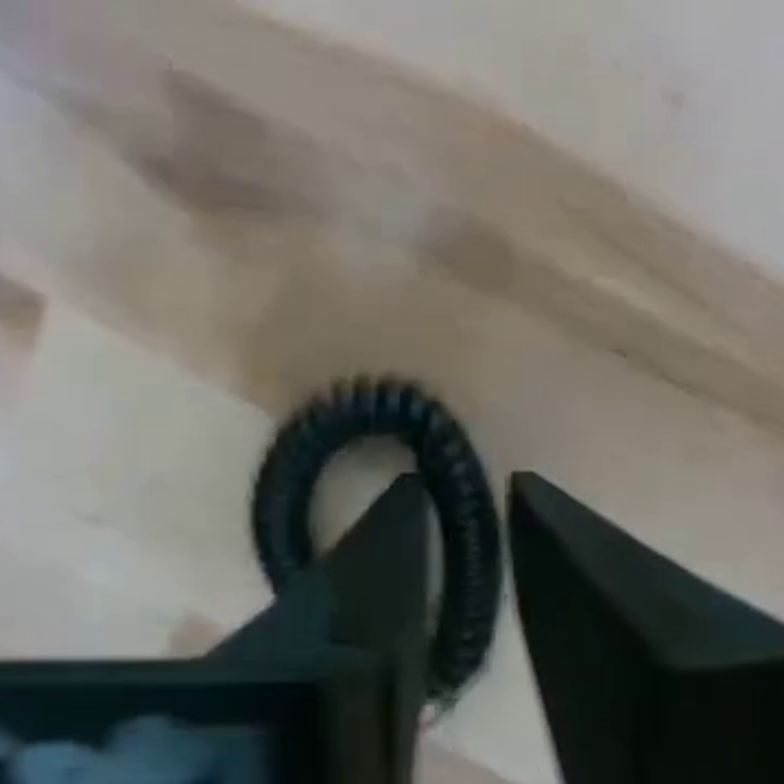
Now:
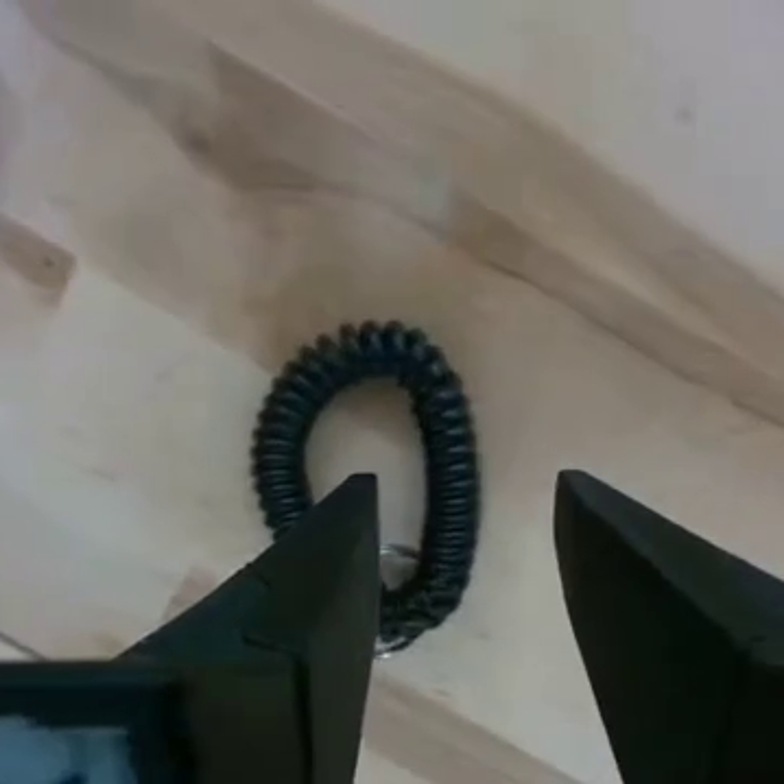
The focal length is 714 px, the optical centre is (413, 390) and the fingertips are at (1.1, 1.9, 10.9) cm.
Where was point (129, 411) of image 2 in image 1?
[115, 454]
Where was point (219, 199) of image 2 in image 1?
[189, 229]
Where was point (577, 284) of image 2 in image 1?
[571, 298]
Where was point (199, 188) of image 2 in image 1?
[168, 220]
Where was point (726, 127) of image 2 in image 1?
[721, 122]
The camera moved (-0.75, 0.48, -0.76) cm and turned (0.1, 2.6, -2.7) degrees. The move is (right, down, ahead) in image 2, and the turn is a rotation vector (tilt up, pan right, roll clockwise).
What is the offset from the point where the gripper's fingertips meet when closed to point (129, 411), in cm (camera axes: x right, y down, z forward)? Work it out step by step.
Match in image 1: (115, 454)
Lens distortion: small
Corrected for the turn = (115, 454) rotated by (-0.1, -2.6, 2.7) degrees = (73, 441)
Shift in x = 73 - 129 = -56 px
Pixels from centre = 73 - 413 = -340 px
Depth = (focal length * move right - pixels from centre * move ahead) / shift = (714 * (-0.75) - (-340) * (-0.76)) / (-56) = (-535.5 - 258.4) / (-56) = -793.9 / (-56) = 14.2 cm
Right of the camera = (x - centre x) * depth / focal length = (129 - 413) * 14.2 / 714 = -5.6 cm
Down from the camera = (y - centre y) * depth / focal length = (411 - 390) * 14.2 / 714 = 0.4 cm
Offset = (right, down, depth) - fingertips = (-5.6, 0.4, 14.2) - (1.1, 1.9, 10.9) = (-6.7, -1.5, 3.3) cm
Between the fingers? no
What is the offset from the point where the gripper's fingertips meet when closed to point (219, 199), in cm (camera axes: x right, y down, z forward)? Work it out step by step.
Match in image 1: (189, 229)
Lens distortion: small
Corrected for the turn = (189, 229) rotated by (-0.1, -2.6, 2.7) degrees = (161, 217)
Shift in x = 161 - 219 = -58 px
Pixels from centre = 161 - 413 = -252 px
Depth = (focal length * move right - pixels from centre * move ahead) / shift = (714 * (-0.75) - (-252) * (-0.76)) / (-58) = (-535.5 - 191.52) / (-58) = -727.02 / (-58) = 12.5 cm
Right of the camera = (x - centre x) * depth / focal length = (219 - 413) * 12.5 / 714 = -3.4 cm
Down from the camera = (y - centre y) * depth / focal length = (199 - 390) * 12.5 / 714 = -3.3 cm
Offset = (right, down, depth) - fingertips = (-3.4, -3.3, 12.5) - (1.1, 1.9, 10.9) = (-4.5, -5.2, 1.6) cm
Between the fingers? no
